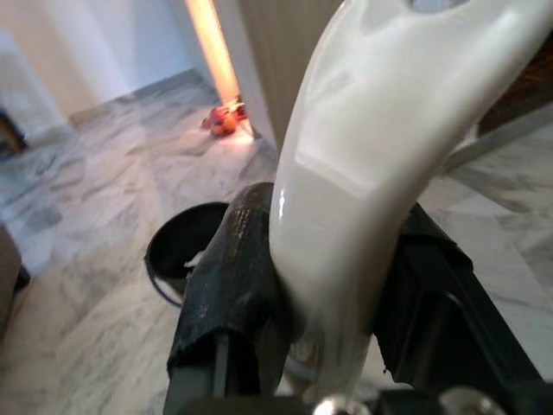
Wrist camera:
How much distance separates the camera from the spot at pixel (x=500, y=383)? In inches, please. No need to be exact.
about 3 in
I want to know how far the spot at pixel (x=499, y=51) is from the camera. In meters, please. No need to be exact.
about 0.06 m
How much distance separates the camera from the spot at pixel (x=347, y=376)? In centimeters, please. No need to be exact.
about 8 cm
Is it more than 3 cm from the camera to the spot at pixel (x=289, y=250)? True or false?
true
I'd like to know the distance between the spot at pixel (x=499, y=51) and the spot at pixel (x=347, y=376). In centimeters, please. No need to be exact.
about 7 cm
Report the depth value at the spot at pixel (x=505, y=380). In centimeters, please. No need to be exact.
about 7 cm
